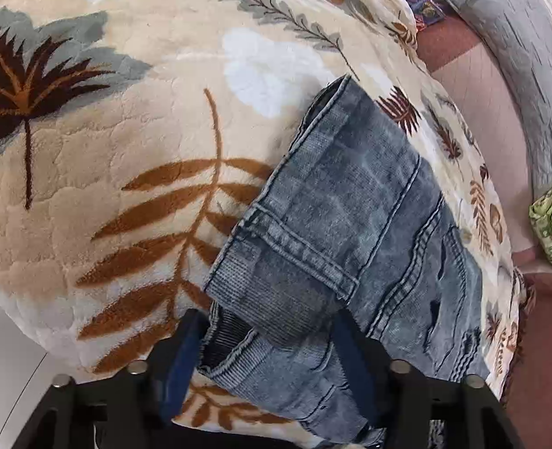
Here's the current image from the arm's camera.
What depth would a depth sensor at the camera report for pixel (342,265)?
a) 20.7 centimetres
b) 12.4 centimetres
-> b
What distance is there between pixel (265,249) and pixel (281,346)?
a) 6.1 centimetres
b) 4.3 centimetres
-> b
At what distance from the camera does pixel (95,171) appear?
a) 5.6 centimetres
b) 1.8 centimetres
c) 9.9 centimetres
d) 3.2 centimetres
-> c
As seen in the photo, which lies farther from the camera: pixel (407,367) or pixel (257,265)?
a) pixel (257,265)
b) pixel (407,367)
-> a
